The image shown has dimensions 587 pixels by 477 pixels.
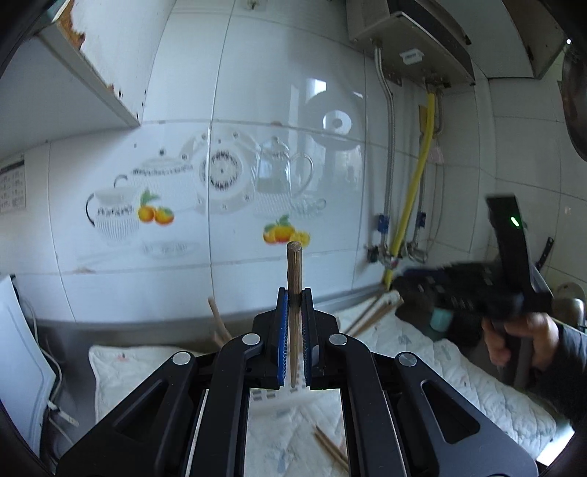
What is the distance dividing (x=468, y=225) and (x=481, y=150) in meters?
0.229

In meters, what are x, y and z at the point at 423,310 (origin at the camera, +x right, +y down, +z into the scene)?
(0.428, 0.245, 0.641)

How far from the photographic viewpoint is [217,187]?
35.9 cm

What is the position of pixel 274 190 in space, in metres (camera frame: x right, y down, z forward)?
(-0.038, -0.086, 0.406)

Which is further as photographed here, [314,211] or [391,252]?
[391,252]

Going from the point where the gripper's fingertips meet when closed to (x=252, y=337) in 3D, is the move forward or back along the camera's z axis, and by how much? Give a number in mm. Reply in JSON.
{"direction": "back", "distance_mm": 53}

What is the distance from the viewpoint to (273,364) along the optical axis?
0.068 meters

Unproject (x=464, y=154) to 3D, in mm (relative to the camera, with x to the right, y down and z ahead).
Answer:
(504, -248, 504)

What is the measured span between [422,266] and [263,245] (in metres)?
0.562

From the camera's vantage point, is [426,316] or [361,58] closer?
[361,58]

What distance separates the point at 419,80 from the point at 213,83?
567mm

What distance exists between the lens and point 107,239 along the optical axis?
0.946 feet

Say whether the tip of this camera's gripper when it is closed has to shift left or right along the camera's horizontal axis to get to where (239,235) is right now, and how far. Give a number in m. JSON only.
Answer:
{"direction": "left", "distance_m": 0.101}

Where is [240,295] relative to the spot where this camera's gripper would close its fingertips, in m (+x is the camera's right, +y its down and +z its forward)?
(-0.108, 0.080, 0.296)

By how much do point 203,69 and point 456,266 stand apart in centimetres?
48.8

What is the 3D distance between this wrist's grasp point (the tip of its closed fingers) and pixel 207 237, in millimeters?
288

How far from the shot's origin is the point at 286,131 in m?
0.386

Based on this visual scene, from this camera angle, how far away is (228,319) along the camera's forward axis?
0.410 metres

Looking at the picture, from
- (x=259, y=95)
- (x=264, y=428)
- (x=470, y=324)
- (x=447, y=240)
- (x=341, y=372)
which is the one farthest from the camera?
(x=447, y=240)

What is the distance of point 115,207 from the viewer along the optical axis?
0.285 metres

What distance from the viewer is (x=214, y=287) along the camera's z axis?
39.8 cm

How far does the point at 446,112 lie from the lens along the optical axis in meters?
0.523

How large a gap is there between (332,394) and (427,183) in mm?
629

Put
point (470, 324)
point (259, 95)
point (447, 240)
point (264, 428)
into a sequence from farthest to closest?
point (447, 240), point (470, 324), point (259, 95), point (264, 428)

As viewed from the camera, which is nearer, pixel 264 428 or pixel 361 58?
pixel 264 428

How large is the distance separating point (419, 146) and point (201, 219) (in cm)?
60.2

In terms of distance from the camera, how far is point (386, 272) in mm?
590
